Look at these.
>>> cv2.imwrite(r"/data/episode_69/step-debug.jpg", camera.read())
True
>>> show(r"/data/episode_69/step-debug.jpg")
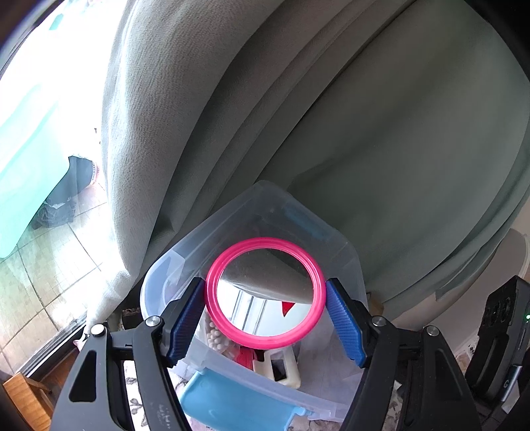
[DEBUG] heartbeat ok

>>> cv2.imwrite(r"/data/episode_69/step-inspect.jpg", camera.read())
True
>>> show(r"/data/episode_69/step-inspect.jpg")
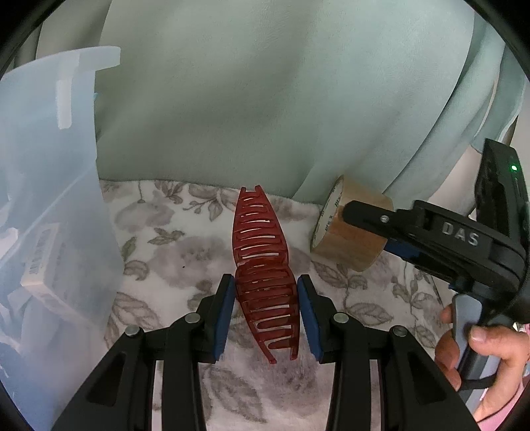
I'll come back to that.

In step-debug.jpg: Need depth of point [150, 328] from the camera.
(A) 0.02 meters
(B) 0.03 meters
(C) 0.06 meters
(C) 0.06 meters
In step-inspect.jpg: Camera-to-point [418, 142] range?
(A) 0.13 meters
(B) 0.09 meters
(A) 0.13 meters
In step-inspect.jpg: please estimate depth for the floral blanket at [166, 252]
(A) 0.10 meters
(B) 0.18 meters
(B) 0.18 meters
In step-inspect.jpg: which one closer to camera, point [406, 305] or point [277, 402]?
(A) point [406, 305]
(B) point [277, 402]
(B) point [277, 402]
